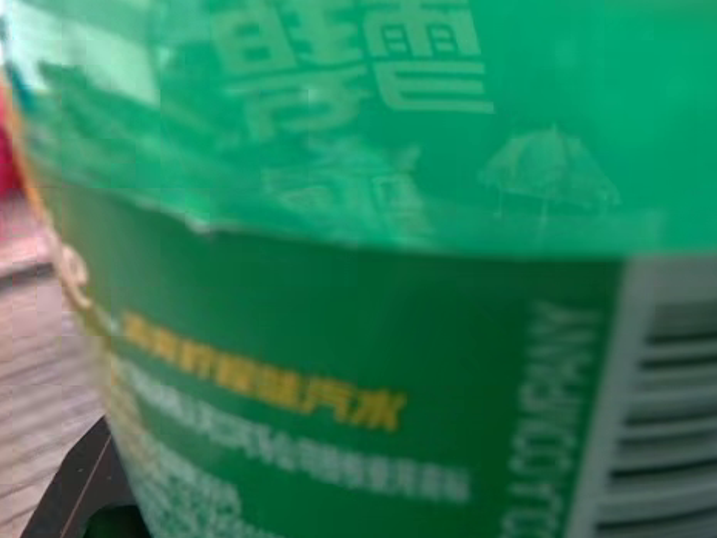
Operator: For this image, determine the depth of point x=225, y=378. (in inches) Number only.
Robot: 2.1
Operator: Looking at this photo, what's the depth of point x=117, y=472, in inches? Number only.
Robot: 2.5
Operator: How far into the scene is point x=133, y=259, counting from the camera, in inches? Number only.
Robot: 2.5
Operator: Point x=164, y=406 is how far from the camera, in inches? Number only.
Robot: 2.2
Operator: I want to know how far point x=631, y=356 is from the camera. (in inches) Number only.
Robot: 2.0
Operator: If I'm looking through this camera, how far away is point x=82, y=477, in inches? Number only.
Robot: 2.5
